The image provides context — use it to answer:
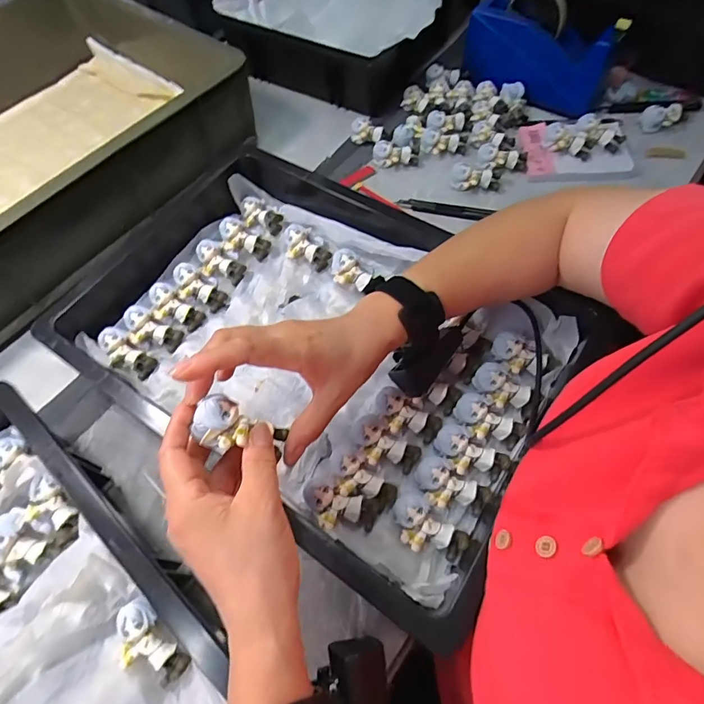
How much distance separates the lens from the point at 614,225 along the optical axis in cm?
32.8

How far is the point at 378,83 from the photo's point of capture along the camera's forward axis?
602 mm

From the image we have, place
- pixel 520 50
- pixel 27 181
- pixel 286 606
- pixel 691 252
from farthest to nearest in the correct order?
pixel 27 181 → pixel 520 50 → pixel 691 252 → pixel 286 606

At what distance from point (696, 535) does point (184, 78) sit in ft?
2.372

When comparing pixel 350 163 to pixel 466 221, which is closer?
pixel 466 221

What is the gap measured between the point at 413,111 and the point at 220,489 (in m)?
0.565

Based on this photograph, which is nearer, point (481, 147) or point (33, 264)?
point (33, 264)

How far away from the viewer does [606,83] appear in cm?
58.1

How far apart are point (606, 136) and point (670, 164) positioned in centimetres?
8.6

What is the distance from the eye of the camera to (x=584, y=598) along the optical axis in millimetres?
215

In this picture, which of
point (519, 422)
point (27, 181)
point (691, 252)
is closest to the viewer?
point (691, 252)

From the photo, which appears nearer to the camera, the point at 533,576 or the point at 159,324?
the point at 533,576

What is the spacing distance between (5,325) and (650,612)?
0.624 m

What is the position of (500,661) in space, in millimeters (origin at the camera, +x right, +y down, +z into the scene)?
(75, 157, 225)

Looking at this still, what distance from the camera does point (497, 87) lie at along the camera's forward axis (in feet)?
1.953

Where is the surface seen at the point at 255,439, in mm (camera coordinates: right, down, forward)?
(-62, 56, 282)

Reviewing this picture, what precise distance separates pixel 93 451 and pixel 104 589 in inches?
6.11

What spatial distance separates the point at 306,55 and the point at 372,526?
58.5 cm

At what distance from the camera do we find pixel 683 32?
550 mm

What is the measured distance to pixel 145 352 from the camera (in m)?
0.468

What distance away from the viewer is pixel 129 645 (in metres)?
0.320

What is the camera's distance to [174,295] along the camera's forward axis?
0.479m

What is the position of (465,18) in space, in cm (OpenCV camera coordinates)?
(16.5, -48.3, 64.2)
